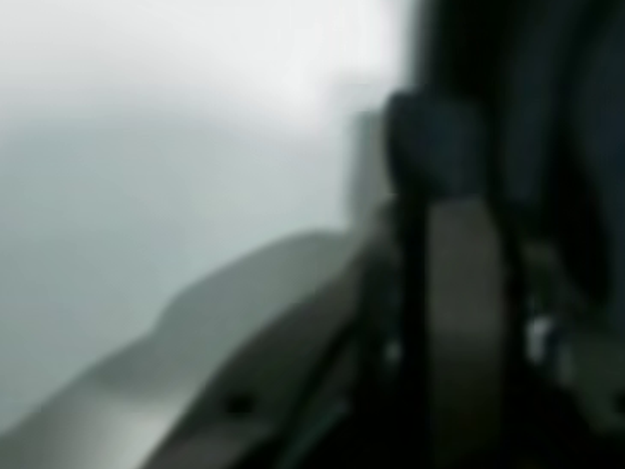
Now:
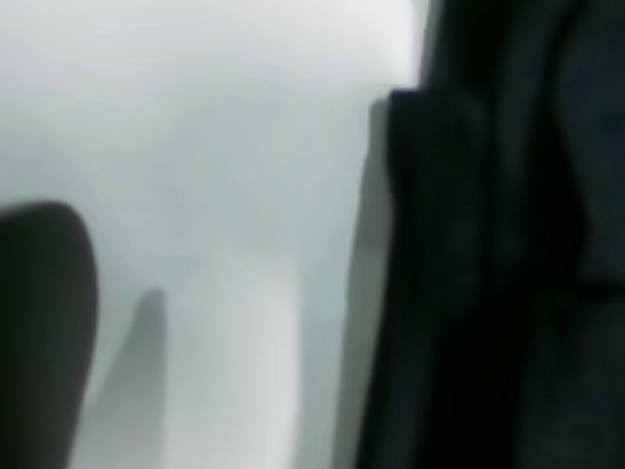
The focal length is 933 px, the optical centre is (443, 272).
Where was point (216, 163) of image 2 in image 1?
[1, 203]
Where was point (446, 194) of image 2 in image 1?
moved
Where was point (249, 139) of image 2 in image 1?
[40, 171]
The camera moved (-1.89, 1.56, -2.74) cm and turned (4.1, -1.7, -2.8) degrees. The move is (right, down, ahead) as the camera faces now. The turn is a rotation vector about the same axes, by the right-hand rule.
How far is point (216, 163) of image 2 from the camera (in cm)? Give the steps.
Match in image 1: (1, 203)
Lens distortion: small
With the camera's turn undone = (1, 203) rotated by (-4.1, 1.7, 2.8) degrees = (38, 250)
Parallax in x = 38 − 216 = -178 px
Pixels from centre = 38 − 443 = -405 px
Depth = (focal length × move right − pixels from centre × move ahead) ÷ parallax = (933 × (-1.89) − (-405) × (-2.74)) ÷ (-178) = (-1763.37 − 1109.7) ÷ (-178) = -2873.07 ÷ (-178) = 16.1 cm
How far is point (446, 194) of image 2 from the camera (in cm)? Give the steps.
Match in image 1: it moved, so can't triangulate
Estimated depth ≈ 13.7 cm
